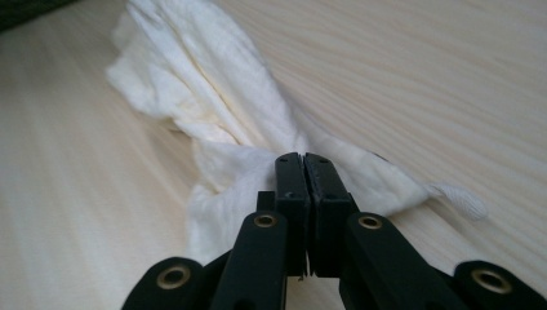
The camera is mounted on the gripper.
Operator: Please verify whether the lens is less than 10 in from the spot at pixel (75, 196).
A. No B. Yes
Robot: B
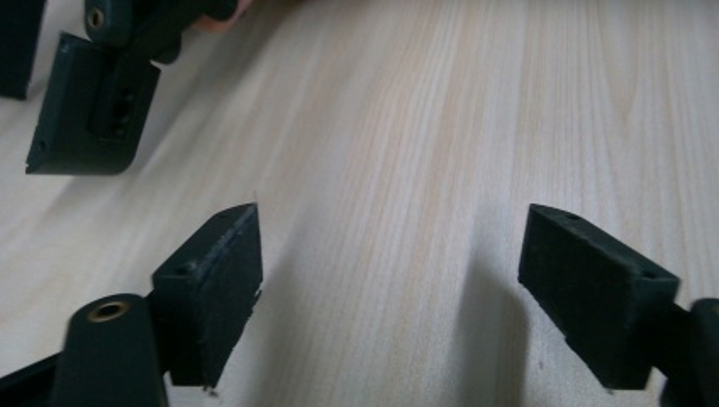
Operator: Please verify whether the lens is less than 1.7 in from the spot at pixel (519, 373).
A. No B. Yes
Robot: A
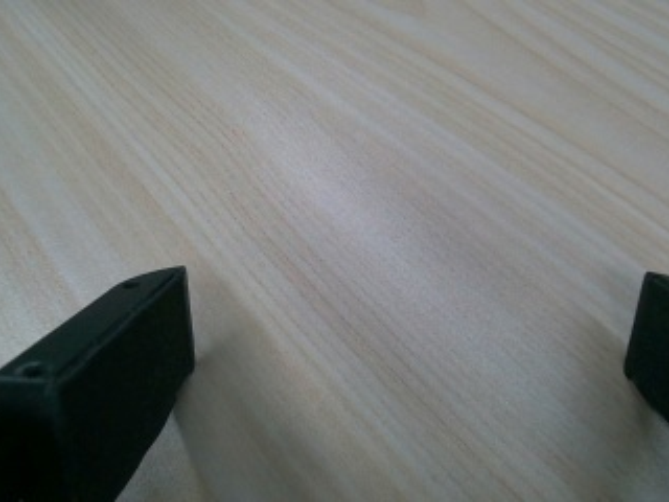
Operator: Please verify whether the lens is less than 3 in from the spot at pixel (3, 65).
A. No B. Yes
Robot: A
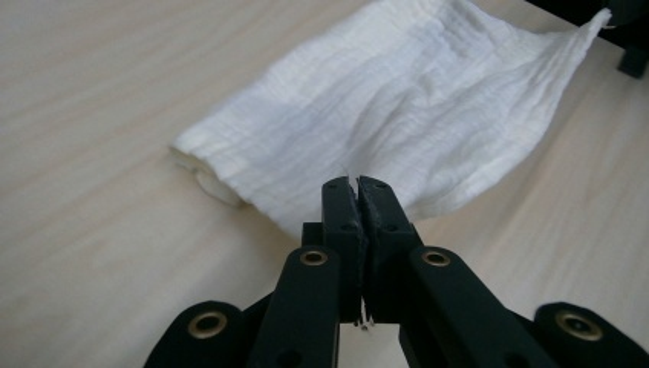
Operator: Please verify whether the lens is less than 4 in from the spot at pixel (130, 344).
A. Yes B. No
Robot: B
